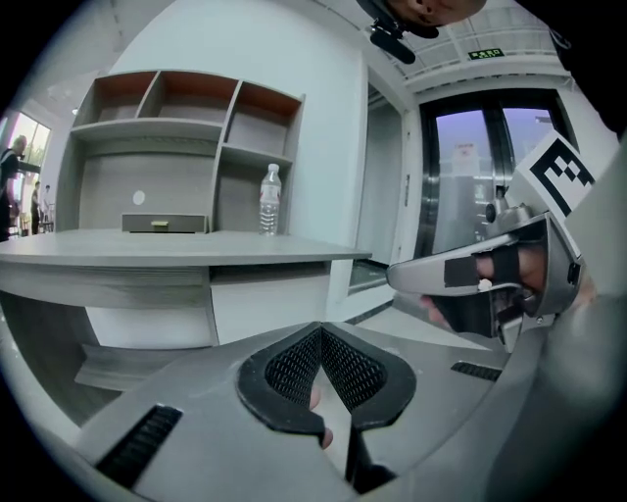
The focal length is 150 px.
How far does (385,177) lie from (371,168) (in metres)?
0.290

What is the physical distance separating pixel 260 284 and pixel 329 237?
0.632 m

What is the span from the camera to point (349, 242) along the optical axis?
86.4 centimetres

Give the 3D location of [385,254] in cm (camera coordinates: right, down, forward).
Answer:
(91.8, 5.7, 187.6)

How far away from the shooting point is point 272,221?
44.7 cm

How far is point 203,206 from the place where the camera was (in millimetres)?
442

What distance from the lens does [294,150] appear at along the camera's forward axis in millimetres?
482

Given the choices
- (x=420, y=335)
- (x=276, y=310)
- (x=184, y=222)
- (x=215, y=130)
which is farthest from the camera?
(x=420, y=335)

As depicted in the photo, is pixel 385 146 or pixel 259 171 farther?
pixel 385 146

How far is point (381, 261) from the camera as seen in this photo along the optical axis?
75.68 inches

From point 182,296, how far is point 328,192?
73.9 centimetres

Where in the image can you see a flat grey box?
(165, 224)

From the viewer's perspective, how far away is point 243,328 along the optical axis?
20.4 cm

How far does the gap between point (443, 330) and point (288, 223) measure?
164.8cm

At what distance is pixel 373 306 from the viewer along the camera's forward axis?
1283 mm

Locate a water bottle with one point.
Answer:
[269, 200]

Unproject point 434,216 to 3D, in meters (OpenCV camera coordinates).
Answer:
(1.387, -0.402, 1.456)

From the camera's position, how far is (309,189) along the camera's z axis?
68.2 centimetres

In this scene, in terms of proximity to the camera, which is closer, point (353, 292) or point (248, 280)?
point (248, 280)
